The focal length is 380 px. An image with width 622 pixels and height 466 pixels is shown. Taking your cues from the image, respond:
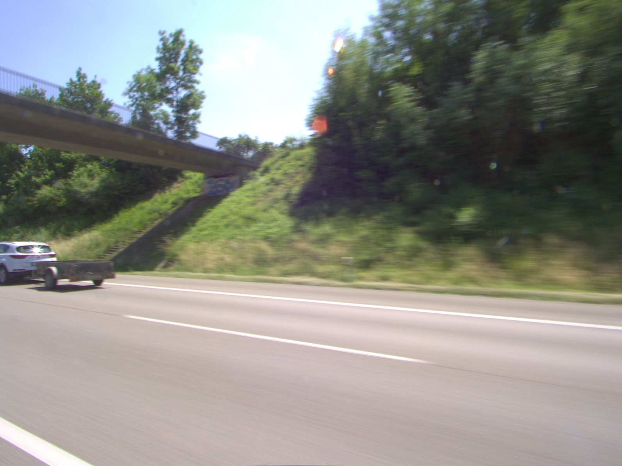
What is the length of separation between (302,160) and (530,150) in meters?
16.8

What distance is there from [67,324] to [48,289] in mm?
7090

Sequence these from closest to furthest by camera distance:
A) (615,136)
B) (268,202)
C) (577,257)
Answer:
(577,257) < (615,136) < (268,202)

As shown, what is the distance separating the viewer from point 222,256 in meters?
20.7

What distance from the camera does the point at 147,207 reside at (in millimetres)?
32597

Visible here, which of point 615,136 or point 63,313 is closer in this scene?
point 63,313

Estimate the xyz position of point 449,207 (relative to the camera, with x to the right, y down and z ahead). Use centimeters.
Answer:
(631, -109, 1773)

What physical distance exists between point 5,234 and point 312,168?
3356cm

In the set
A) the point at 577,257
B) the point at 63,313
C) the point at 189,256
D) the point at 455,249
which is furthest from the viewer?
the point at 189,256

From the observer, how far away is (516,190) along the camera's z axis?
61.0 feet

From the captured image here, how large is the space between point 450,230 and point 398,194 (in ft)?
15.5

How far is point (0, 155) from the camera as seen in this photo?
5216 cm

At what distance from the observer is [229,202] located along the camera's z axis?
2820cm

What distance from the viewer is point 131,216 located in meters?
31.4

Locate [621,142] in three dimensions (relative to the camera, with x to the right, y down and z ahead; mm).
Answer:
(12344, -3447, 15834)

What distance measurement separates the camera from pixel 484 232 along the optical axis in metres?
16.0

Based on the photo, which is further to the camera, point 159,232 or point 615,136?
point 159,232

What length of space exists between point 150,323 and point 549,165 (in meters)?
17.7

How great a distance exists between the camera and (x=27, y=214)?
139 feet

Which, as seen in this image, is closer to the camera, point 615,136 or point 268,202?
point 615,136

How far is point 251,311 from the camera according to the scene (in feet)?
28.2

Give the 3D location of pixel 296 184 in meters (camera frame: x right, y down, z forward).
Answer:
(-1.13, -3.45, 28.34)

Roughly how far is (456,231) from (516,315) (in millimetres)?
8378
